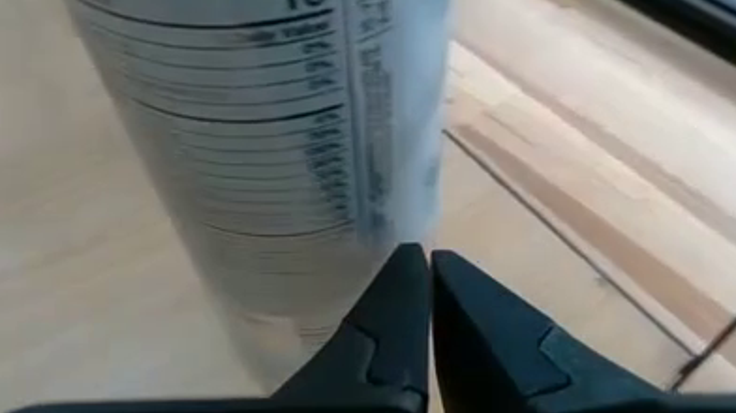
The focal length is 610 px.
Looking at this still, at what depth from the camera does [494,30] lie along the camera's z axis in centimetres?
32.7

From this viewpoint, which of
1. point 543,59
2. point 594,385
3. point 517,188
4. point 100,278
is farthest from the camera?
point 543,59

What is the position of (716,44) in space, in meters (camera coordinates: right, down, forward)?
(0.181, -0.084, 0.304)

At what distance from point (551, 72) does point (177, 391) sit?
0.232m

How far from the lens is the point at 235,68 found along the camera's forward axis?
8.2cm

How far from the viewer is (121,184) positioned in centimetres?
21.0

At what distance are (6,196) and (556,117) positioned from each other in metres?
0.229

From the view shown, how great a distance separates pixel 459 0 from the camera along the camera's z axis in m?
0.346

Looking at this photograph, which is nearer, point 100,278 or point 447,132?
point 100,278

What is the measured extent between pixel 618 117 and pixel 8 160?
0.257 m

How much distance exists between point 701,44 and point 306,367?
1.057ft

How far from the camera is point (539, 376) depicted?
0.063 meters

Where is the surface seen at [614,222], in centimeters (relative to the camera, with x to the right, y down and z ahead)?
(10.1, 0.6, 24.7)

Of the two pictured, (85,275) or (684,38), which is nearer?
(85,275)

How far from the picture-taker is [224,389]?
6.52 inches

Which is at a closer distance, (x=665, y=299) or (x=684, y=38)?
(x=665, y=299)

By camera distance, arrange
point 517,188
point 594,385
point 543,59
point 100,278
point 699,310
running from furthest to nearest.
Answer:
1. point 543,59
2. point 517,188
3. point 699,310
4. point 100,278
5. point 594,385

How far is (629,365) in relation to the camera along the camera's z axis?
166 millimetres

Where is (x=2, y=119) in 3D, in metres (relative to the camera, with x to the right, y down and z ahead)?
(-0.178, -0.043, 0.297)

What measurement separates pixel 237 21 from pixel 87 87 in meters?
0.268

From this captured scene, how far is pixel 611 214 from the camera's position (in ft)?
0.821

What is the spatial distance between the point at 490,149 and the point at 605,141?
53mm

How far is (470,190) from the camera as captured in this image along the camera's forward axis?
0.666 ft
